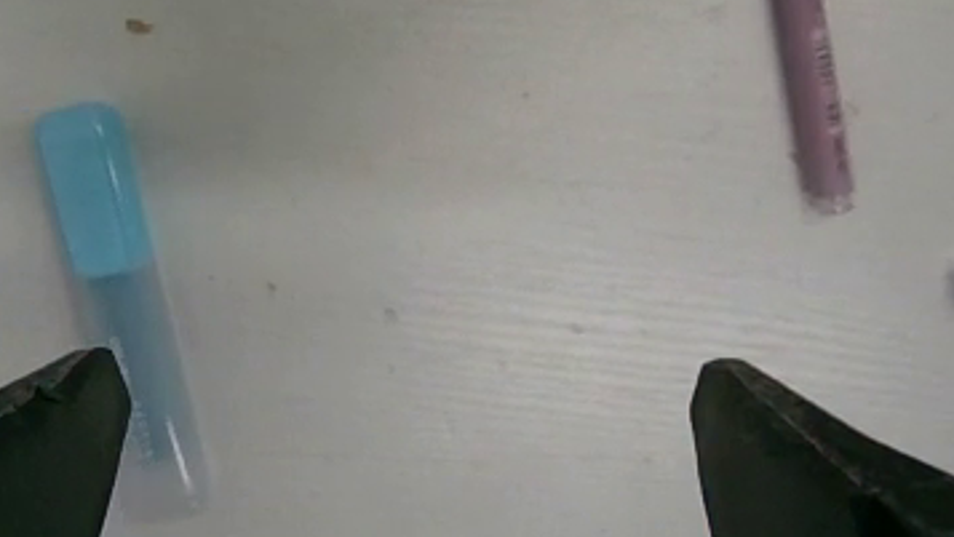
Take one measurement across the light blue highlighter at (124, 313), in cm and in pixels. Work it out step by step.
Physical size ≈ 11.6 cm
Edges: (74, 105), (170, 502)
Size in pixels = sqrt((170 - 74)^2 + (502 - 105)^2) = 408 px
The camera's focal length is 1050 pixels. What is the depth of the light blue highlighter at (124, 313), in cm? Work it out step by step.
Distance = focal length * physical size / size in pixels = 1050 * 11.6 / 408 = 29.9 cm
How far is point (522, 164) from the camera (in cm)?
28.9
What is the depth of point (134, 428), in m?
0.295
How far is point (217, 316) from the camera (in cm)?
29.5
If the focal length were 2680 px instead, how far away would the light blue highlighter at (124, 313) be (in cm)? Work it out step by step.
Distance = focal length * physical size / size in pixels = 2680 * 11.6 / 408 = 76.2 cm
